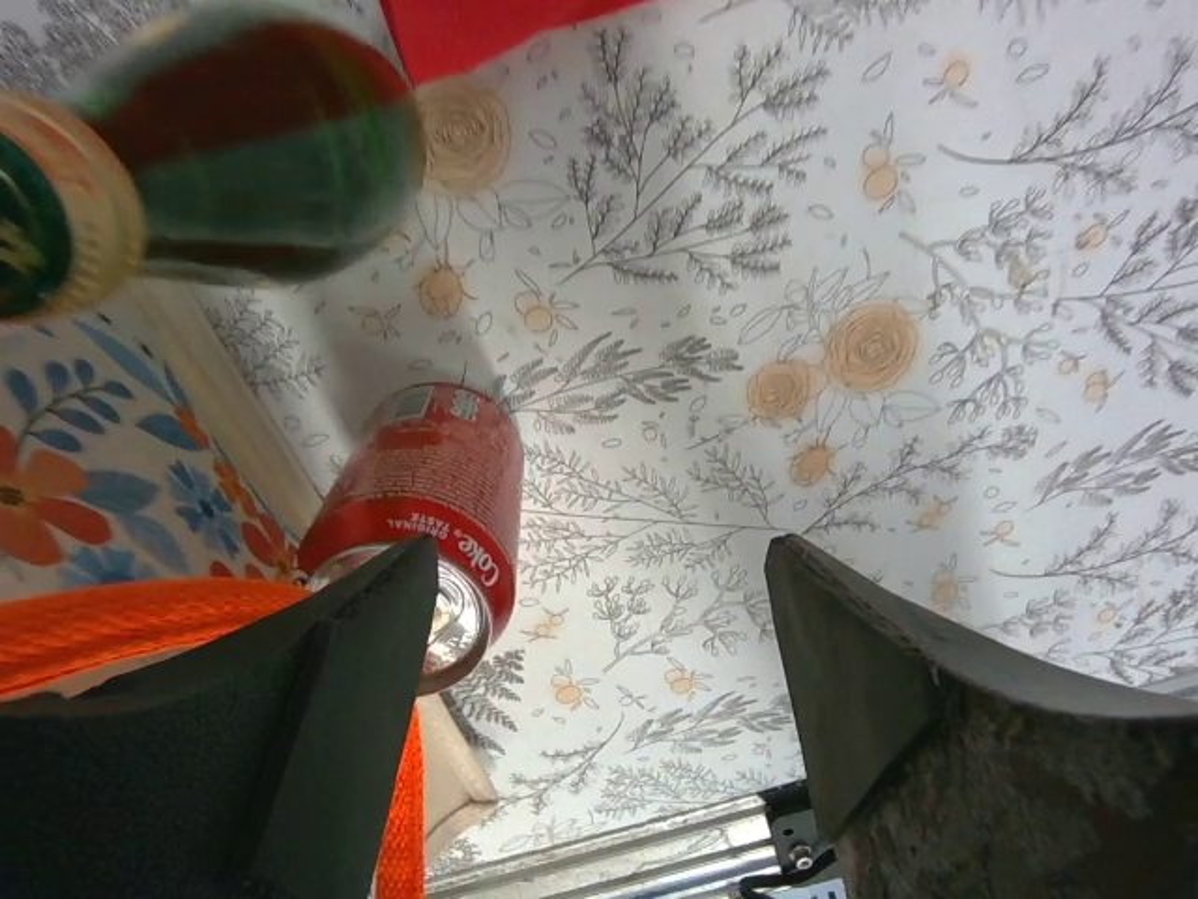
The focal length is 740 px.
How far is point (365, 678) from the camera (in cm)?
11.2
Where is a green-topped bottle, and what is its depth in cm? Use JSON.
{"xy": [244, 145], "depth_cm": 13.7}
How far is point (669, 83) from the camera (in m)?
0.256
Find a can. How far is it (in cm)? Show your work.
Position in the image: (438, 463)
Edges: (337, 480), (514, 577)
Apparent span = √((514 − 337)² + (577 − 480)²) = 202 px
Actual span ≈ 6.2 cm
Depth = focal length × actual span / apparent span = 740 × 6.2 / 202 = 22.7 cm
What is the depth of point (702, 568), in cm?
34.6
